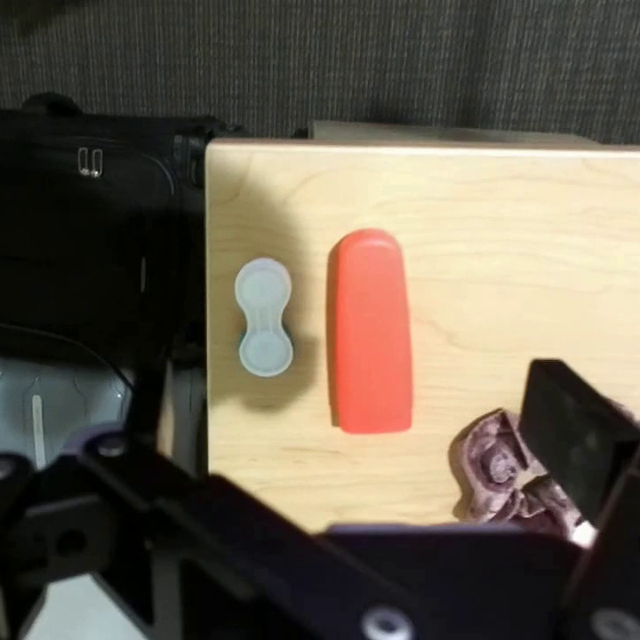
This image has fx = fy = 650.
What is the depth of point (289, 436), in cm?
39.9
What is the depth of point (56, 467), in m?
0.12
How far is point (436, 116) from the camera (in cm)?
104.8
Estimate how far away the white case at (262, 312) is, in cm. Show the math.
Real size ≈ 6.8 cm
Edges: (262, 258), (264, 377)
Size in the image = √((264 - 262)² + (377 - 258)²) = 119 px
Depth = focal length × real size / size in the image = 650 × 6.8 / 119 = 37.1 cm
